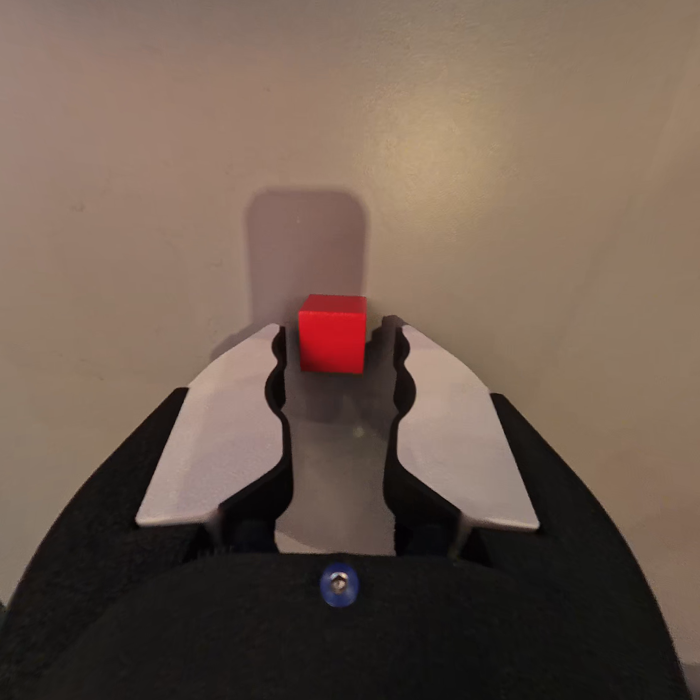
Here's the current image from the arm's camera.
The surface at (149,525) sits 6.0 centimeters from the camera.
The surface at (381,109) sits 11.9 centimeters from the camera.
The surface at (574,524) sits 6.3 centimeters from the camera.
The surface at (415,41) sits 11.1 centimeters from the camera.
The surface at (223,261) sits 14.2 centimeters from the camera.
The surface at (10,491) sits 20.4 centimeters from the camera.
